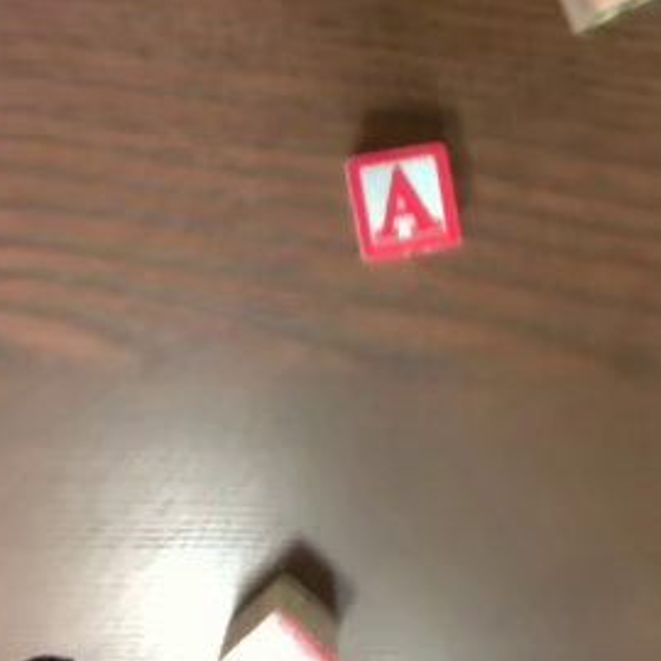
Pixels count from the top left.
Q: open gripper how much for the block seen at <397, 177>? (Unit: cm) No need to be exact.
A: 3 centimetres
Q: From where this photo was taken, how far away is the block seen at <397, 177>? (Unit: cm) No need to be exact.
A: 23 centimetres
